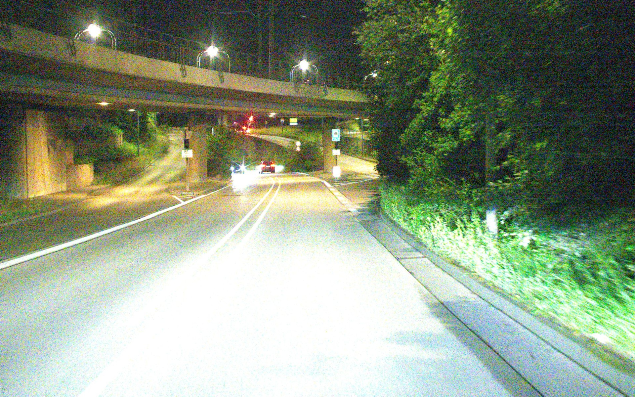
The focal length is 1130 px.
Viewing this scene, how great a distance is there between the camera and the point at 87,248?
22.4m

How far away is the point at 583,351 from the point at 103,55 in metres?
40.4

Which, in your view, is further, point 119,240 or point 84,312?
point 119,240

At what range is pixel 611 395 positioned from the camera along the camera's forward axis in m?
7.92

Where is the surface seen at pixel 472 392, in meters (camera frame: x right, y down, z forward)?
(1.12, 1.40, 8.08)

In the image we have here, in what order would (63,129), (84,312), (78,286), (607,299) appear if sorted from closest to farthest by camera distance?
1. (607,299)
2. (84,312)
3. (78,286)
4. (63,129)

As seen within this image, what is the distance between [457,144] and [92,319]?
36.7ft

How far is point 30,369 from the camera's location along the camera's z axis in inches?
353

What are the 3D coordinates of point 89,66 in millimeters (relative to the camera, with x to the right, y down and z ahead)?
(-9416, -5315, 47299)

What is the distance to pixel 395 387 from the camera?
8.31 m

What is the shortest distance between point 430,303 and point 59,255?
9410 mm

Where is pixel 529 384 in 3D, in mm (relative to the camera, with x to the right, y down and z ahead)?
(1577, 1390, 8325)

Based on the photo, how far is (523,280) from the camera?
510 inches

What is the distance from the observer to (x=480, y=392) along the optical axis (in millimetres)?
8091

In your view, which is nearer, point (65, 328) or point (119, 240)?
point (65, 328)

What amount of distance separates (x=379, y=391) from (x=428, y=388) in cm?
38

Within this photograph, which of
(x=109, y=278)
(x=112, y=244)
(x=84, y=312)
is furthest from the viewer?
(x=112, y=244)

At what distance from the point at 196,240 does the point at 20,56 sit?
1822 cm

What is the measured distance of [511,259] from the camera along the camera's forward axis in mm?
13977

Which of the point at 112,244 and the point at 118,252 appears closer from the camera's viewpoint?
the point at 118,252

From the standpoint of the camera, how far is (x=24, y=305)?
43.3 ft

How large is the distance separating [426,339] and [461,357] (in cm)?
108

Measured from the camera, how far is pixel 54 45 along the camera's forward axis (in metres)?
41.8
